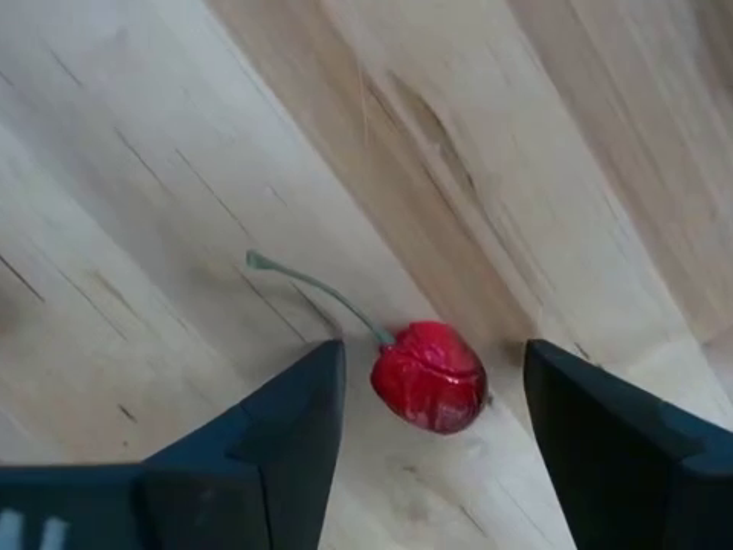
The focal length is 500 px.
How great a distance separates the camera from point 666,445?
6.0 cm

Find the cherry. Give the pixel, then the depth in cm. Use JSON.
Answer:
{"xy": [428, 376], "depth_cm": 9.8}

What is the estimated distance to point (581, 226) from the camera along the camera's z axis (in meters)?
0.102

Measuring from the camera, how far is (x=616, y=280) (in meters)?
0.105

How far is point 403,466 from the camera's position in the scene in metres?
0.121

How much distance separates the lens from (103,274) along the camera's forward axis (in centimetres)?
10.5

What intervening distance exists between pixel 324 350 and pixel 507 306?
41 millimetres

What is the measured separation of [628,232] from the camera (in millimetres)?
102

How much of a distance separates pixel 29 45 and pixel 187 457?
0.081m

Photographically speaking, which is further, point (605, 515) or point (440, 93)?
point (440, 93)

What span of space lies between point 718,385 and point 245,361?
0.112 meters

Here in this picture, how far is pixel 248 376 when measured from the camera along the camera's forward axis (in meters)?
0.114

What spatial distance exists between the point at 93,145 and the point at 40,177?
1.3cm

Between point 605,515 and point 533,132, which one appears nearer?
point 605,515

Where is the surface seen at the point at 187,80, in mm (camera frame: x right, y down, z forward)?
(-33, -36, 94)

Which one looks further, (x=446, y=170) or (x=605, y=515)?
(x=446, y=170)

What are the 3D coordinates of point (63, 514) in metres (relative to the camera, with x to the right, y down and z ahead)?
(-0.022, 0.017, 0.037)

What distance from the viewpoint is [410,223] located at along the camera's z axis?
10.3 cm
